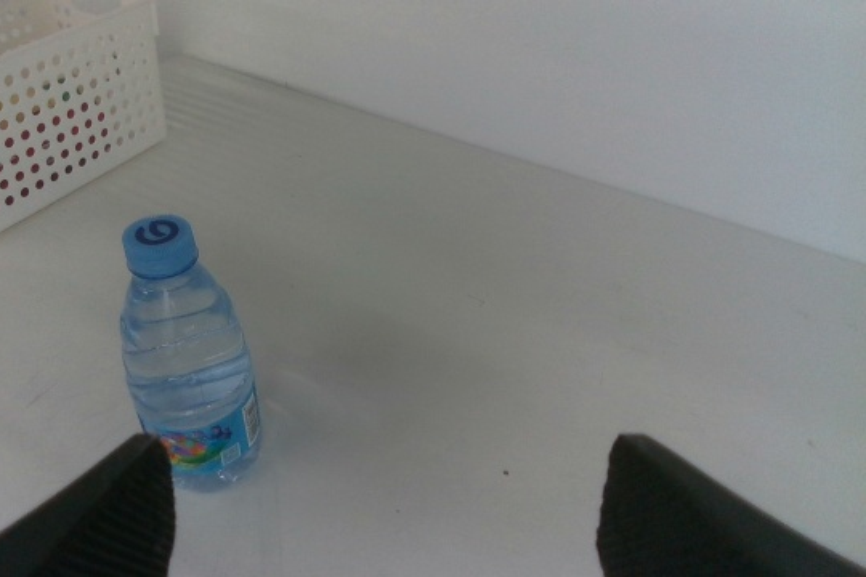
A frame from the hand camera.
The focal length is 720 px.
Are you pointing at the blue cap closely enough that the miss is under 4.4 cm? Write 1 for yes and 0 for no. -> 0
Would the hand remain short of the blue cap following a 34 cm forward move along its axis? Write 1 for yes and 0 for no. -> 0
